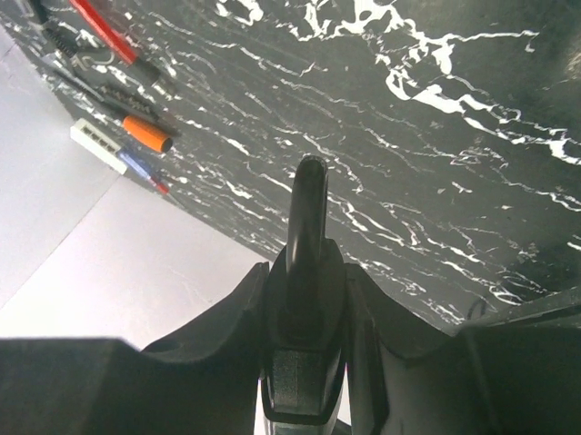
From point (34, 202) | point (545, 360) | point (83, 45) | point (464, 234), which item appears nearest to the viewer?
point (545, 360)

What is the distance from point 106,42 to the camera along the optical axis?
40.3 cm

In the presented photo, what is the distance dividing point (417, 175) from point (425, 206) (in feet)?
0.134

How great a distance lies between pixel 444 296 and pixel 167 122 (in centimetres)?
40.2

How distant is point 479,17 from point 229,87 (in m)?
0.224

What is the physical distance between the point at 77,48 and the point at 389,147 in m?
0.377

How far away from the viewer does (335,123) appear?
0.313m

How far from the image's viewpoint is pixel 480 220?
0.313 m

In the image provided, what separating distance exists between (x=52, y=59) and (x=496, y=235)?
0.550m

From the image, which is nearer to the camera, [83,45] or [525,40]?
[525,40]

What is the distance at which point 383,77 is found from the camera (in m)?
0.247

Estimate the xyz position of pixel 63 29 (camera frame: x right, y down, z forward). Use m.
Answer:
(-0.243, -0.201, 0.436)

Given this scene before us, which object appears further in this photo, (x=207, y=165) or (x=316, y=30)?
(x=207, y=165)

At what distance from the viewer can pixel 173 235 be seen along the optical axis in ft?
2.829

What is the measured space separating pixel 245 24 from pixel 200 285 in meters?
0.632

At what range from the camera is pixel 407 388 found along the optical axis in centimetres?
6.2

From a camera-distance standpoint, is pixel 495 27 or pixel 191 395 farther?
pixel 495 27

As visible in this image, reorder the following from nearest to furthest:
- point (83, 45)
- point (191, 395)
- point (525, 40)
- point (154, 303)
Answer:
point (191, 395) < point (525, 40) < point (83, 45) < point (154, 303)

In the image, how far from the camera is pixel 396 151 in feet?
0.984

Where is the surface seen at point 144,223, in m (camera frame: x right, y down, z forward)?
(-0.314, 0.014, 0.869)

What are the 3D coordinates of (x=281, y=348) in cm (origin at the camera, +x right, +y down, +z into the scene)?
(-0.3, 3.9, 11.6)

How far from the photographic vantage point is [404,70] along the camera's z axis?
23.3 cm

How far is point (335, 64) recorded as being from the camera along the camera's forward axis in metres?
0.261
